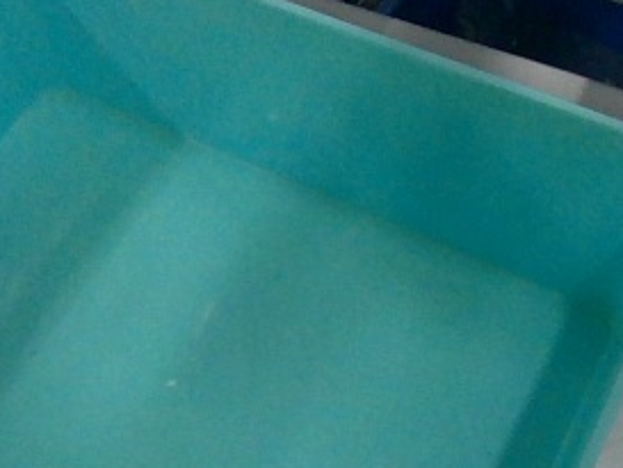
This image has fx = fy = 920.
**Question:** distance from camera to the surface at <233, 128>? Answer in m.
**Answer:** 0.42

**Question:** I'm checking: the surface at <551, 268> further than 0.63 meters from the camera?
**Answer:** no

**Question:** Is it the surface at <519, 407> or the surface at <154, 99> that's farther from the camera?
**Answer:** surface at <154, 99>

**Question:** I want to know how far the surface at <144, 323> is from the camera. Answer in m.
**Answer:** 0.39

**Question:** Estimate the distance that separates the surface at <233, 128> and the surface at <154, 99>. Answer in m.
**Answer:** 0.04

**Question:** camera to the surface at <498, 234> distance pls
Answer in m.
**Answer:** 0.37

**Question:** Guess how far the surface at <144, 78> is from the lens. Answer in m.
**Answer:** 0.43

